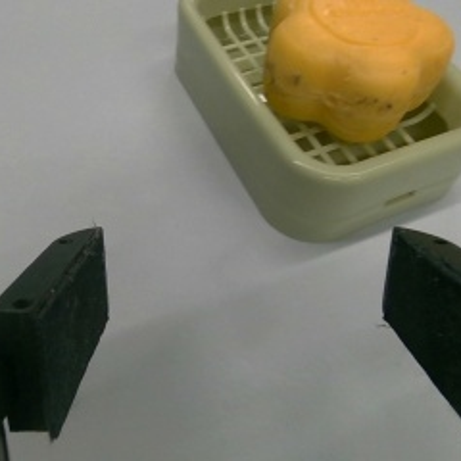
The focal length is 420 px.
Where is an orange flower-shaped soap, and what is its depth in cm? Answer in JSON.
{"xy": [358, 52], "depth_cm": 12.9}
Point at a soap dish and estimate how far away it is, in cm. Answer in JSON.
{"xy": [327, 185], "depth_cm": 12.8}
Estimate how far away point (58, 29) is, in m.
0.213
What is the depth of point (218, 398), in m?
0.122
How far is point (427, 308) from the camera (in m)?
0.081
